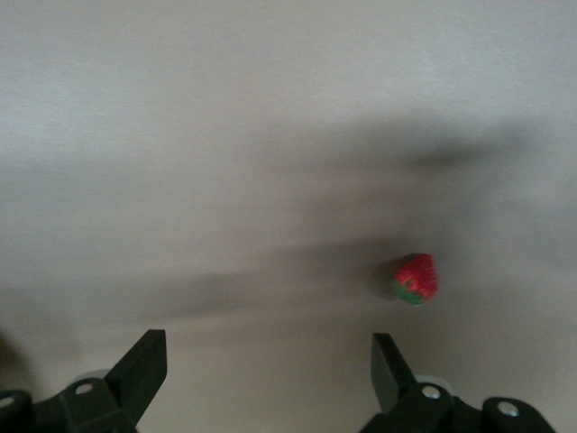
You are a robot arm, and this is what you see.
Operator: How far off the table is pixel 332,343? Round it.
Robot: Its height is 0 inches.
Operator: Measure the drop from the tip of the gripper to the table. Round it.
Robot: The tips are 4 inches up.
